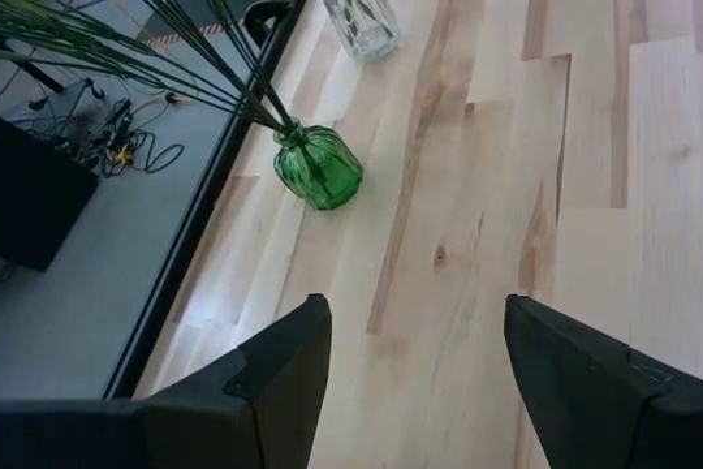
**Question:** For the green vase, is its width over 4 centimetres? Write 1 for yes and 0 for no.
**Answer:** 1

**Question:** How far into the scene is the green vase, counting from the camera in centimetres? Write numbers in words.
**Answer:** Thirty-seven centimetres.

